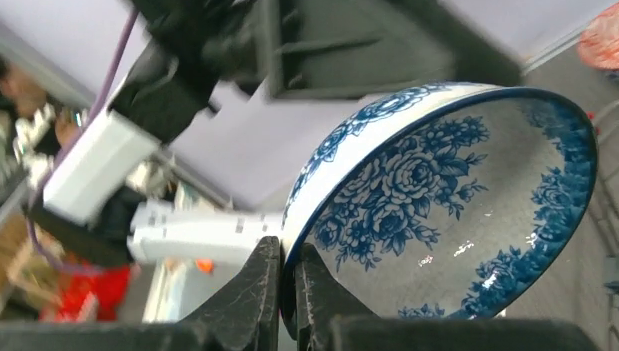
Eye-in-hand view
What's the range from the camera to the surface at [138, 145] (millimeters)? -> 371 millimeters
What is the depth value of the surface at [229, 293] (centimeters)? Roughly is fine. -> 9 centimeters
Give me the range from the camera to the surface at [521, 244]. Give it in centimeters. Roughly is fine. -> 18 centimeters
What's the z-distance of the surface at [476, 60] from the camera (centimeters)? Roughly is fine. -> 26 centimeters
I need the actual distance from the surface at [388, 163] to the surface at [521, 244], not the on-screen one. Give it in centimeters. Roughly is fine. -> 7 centimeters
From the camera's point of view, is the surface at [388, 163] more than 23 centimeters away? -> No
